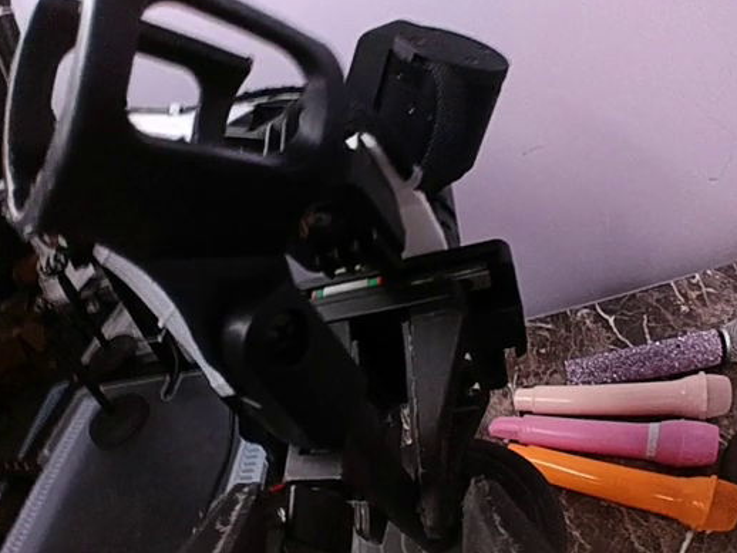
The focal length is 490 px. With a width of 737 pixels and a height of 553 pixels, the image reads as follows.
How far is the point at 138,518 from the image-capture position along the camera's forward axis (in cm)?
50.9

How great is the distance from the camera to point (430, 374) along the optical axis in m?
0.159

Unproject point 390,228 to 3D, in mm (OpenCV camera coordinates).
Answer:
(7, -14, 144)

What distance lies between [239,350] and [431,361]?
0.094 metres

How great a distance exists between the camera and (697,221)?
59.2 cm

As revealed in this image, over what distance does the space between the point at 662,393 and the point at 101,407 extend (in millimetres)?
790

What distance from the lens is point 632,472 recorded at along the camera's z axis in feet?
1.203

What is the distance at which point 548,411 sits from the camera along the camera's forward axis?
46.7cm

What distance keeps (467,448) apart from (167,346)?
25.63 inches

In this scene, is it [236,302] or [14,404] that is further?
[14,404]

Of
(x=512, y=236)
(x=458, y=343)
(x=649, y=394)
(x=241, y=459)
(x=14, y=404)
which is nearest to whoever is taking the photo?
(x=458, y=343)

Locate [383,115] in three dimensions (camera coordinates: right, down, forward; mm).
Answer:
(7, -76, 222)

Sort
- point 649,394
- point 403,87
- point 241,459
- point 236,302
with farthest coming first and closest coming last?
point 241,459 > point 649,394 > point 403,87 > point 236,302

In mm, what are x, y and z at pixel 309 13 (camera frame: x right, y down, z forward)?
(-65, -290, 482)

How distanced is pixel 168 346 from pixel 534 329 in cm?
54.7

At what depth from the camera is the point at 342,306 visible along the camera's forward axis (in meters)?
0.183

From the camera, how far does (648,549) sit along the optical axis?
1.075 feet

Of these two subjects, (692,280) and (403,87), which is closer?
(403,87)

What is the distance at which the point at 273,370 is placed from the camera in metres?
0.085

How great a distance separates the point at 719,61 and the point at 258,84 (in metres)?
0.588

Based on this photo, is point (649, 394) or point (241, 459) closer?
point (649, 394)

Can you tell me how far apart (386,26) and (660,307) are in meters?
0.532

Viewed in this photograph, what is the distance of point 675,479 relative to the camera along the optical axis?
1.112 feet
